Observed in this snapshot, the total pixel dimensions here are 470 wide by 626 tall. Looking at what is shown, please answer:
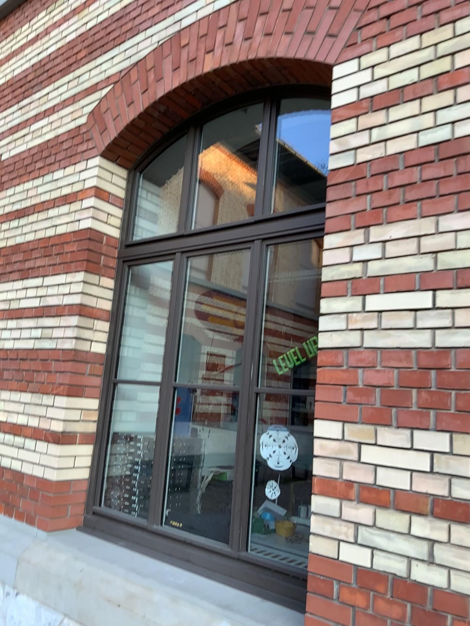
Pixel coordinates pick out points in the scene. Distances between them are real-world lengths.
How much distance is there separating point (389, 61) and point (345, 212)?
0.65m

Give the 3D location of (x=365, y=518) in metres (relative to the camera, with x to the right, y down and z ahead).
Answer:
(0.47, 0.76, 1.85)

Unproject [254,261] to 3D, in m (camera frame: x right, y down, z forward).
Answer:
(0.10, -0.23, 2.65)

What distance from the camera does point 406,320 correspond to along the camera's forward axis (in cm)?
189

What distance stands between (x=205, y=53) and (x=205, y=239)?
1.05m

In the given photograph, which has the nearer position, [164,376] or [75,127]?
[164,376]

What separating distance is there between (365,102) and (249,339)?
1.20 meters

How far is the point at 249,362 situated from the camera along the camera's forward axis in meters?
2.58

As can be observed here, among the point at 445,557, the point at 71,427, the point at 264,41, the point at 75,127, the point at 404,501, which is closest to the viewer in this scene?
the point at 445,557

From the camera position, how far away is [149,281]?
11.9 ft

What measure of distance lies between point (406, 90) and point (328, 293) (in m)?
0.86

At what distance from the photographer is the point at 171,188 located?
386cm

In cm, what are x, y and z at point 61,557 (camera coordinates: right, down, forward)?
(-92, 134, 277)

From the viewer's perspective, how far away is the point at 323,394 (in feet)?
6.72

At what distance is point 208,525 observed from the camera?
2.80 m

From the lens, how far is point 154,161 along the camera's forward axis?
3566mm

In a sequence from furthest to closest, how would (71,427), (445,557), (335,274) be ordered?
(71,427), (335,274), (445,557)

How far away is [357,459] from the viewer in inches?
75.2

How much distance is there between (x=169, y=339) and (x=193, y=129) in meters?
1.45

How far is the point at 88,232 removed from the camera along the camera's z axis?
3.39m

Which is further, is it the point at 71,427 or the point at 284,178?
the point at 284,178

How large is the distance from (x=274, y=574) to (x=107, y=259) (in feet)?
6.67
